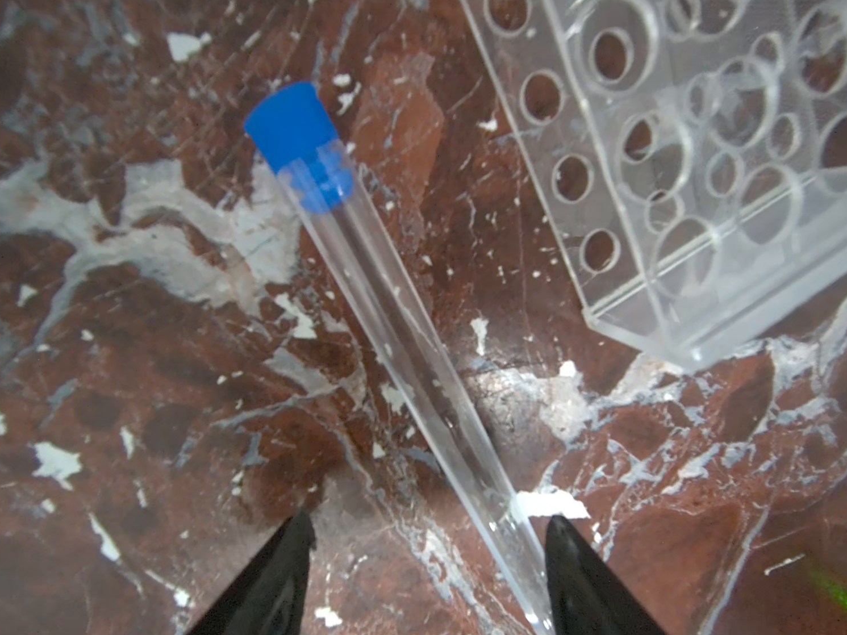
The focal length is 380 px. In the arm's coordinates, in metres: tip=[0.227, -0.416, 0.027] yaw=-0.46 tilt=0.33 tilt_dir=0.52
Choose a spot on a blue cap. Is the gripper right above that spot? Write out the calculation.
Blue cap: pixel (295, 128)
Spot straight below the gripper: (411, 495)
Error right in the picture ≈ -0.025 m
Error up in the picture ≈ 0.088 m
Picture right, in the arm's axes = (cos(yaw), sin(yaw)) = (cos(-0.46), sin(-0.46)) = (0.896, -0.444)
Picture up, in the arm's axes = (-sin(yaw), cos(yaw)) = (0.444, 0.896)
Move = error right · picture right + error up · picture up = -0.025 · (0.896, -0.444) + 0.088 · (0.444, 0.896) = (0.017, 0.090) m
Goal = tip + move = (0.227, -0.416) + (0.017, 0.090) = (0.244, -0.326) m
Length of the move = √(0.017² + 0.090²) = 0.092 m
Lined up (within 0.02 m)? 0.092 ≥ 0.02, so no
